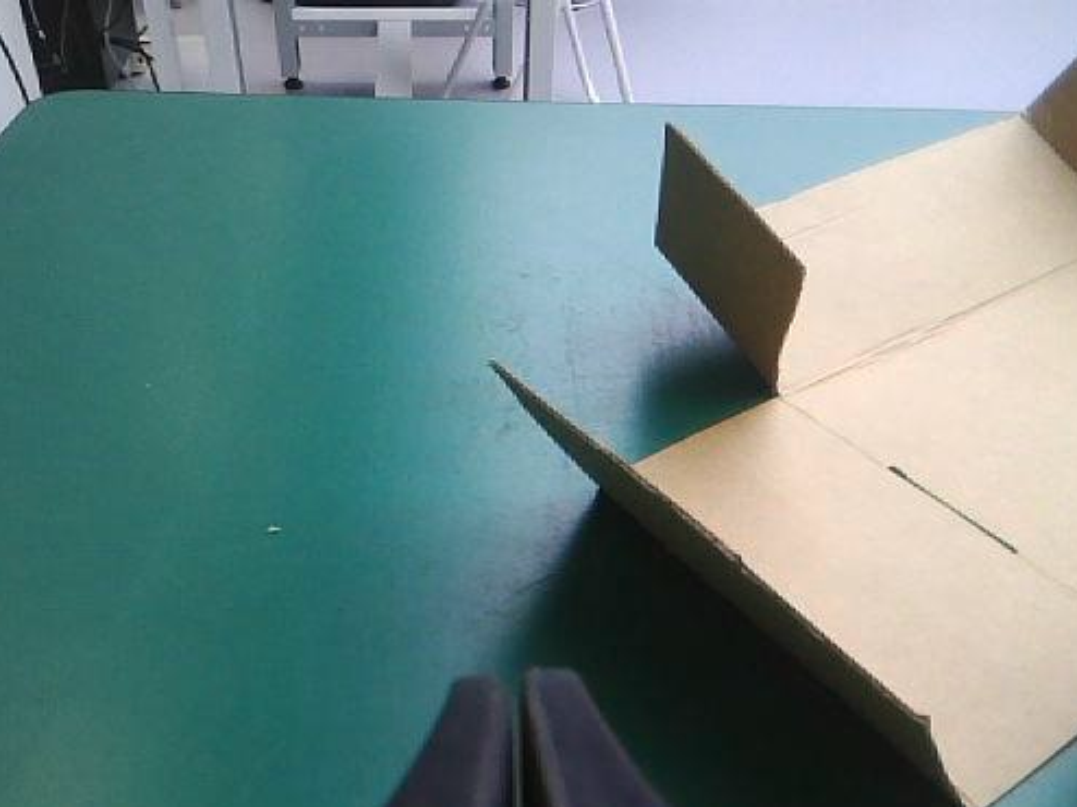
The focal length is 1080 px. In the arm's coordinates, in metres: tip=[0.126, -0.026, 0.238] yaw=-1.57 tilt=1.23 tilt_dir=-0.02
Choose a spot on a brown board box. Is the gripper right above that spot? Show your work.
Brown board box: at (960, 513)
Spot straight below the gripper: below the picture
Error right in the picture ≈ 0.184 m
Error up in the picture ≈ 0.230 m
Picture right, in the arm's axes = (cos(yaw), sin(yaw)) = (cos(-1.57), sin(-1.57)) = (0.001, -1.000)
Picture up, in the arm's axes = (-sin(yaw), cos(yaw)) = (1.000, 0.001)
Move = error right × picture right + error up × picture up = 0.184 × (0.001, -1.000) + 0.230 × (1.000, 0.001) = (0.230, -0.184) m
Goal = tip + move = (0.126, -0.026) + (0.230, -0.184) = (0.356, -0.210) m
Length of the move = √(0.230² + (-0.184)²) = 0.295 m
Lined up (within 0.02 m)? 0.295 ≥ 0.02, so no
